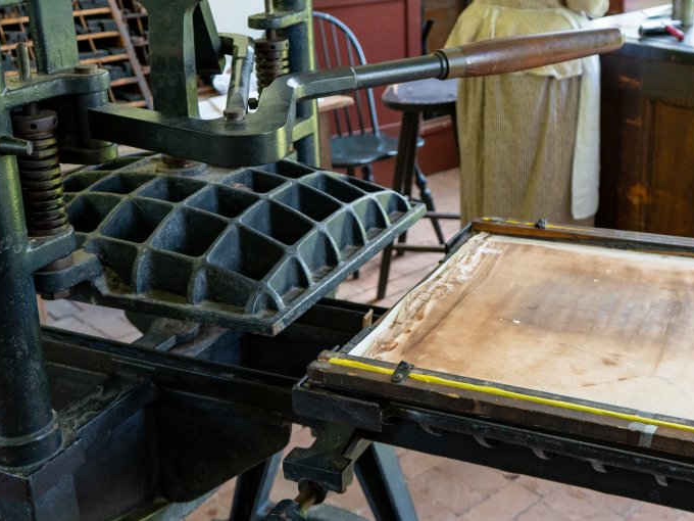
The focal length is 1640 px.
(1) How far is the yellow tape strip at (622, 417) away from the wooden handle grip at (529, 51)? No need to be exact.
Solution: 68 cm
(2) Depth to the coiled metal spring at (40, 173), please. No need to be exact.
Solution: 246 cm
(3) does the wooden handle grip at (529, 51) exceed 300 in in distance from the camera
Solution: no
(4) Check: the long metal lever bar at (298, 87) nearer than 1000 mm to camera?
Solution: no
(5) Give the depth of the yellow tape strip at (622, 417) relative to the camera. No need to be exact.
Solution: 247 cm
